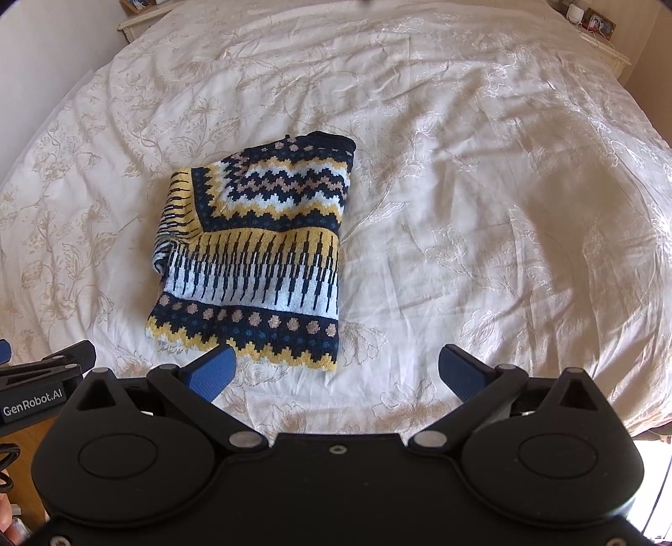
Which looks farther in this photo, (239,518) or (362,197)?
(362,197)

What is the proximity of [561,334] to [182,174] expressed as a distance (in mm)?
481

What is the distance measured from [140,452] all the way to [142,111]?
0.65 metres

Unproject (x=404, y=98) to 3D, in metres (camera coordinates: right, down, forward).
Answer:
(0.105, -0.283, 0.443)

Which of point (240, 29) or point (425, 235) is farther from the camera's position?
point (240, 29)

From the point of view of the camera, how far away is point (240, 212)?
0.32 metres

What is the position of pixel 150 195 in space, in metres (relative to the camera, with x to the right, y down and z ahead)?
(-0.269, -0.111, 0.379)

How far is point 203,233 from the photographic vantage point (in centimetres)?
31.8

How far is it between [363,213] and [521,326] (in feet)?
0.70

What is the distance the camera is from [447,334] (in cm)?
29.5

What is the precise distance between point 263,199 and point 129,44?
91.4 cm

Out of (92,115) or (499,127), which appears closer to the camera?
(499,127)

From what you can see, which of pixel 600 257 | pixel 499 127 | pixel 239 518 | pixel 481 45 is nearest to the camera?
pixel 239 518

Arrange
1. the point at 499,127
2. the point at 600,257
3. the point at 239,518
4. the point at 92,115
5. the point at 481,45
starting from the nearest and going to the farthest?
1. the point at 239,518
2. the point at 600,257
3. the point at 499,127
4. the point at 92,115
5. the point at 481,45

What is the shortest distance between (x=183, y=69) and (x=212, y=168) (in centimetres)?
38.2

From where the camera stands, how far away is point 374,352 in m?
0.29

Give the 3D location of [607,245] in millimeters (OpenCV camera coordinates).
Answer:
(309, -33, 262)

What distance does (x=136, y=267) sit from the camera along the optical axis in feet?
1.07

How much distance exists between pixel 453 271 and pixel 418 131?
22.0 centimetres

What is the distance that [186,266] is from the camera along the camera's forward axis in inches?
11.67

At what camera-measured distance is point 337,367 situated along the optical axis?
0.941 feet

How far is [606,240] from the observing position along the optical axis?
0.27m

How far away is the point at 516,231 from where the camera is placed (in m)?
0.33
